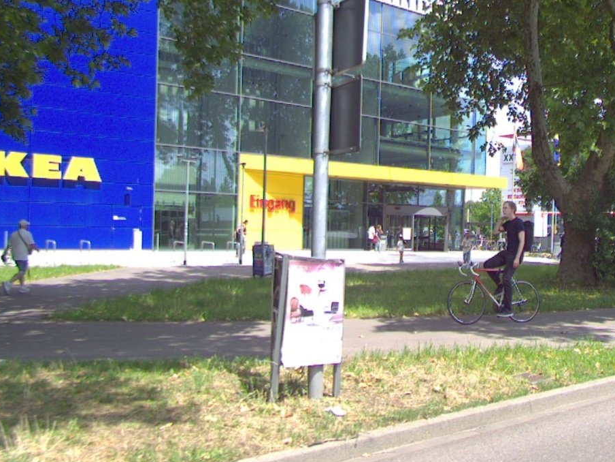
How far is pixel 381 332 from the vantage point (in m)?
9.71

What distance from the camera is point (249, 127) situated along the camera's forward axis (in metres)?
54.8

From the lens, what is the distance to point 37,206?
1248 inches

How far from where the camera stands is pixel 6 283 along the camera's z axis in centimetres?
1638

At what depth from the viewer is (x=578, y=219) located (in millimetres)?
14065

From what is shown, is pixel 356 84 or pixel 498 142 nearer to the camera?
pixel 356 84

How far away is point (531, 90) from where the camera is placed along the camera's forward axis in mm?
15079

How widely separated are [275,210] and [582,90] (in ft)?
88.5

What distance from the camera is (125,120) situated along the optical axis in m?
33.7

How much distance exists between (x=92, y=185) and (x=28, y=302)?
19117 millimetres

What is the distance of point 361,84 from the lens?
217 inches

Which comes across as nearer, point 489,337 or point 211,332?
point 489,337

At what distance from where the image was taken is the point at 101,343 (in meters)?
9.24

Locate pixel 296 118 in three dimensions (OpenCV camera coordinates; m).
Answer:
(-0.68, -8.38, 52.48)

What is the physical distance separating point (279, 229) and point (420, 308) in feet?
90.5

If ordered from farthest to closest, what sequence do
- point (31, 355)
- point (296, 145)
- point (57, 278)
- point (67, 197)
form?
point (296, 145) > point (67, 197) > point (57, 278) > point (31, 355)

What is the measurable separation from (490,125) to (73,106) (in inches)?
868

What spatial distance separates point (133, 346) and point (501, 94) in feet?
42.4

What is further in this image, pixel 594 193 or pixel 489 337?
pixel 594 193

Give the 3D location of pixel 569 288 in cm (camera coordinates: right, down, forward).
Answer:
(554, 117, 1374)

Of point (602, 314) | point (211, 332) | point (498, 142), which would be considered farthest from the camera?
point (498, 142)

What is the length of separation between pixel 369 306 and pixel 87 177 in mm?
23729

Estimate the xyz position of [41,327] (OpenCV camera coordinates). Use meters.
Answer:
(-4.00, 1.41, 10.72)
